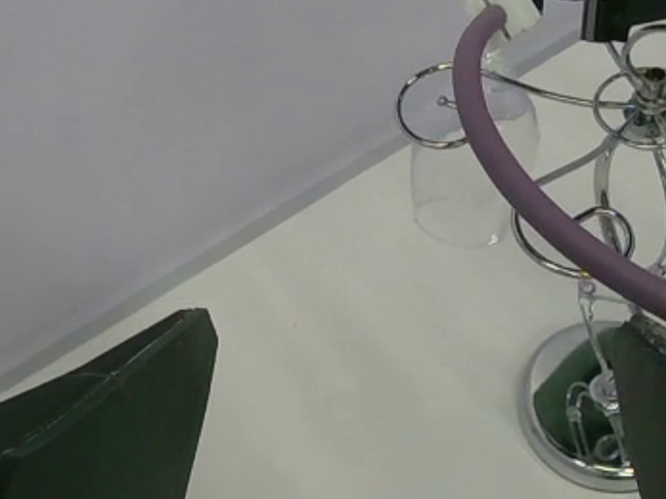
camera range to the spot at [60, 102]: 64cm.
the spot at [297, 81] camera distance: 76cm.
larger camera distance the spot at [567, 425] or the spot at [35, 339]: The spot at [35, 339].
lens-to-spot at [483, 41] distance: 20cm.
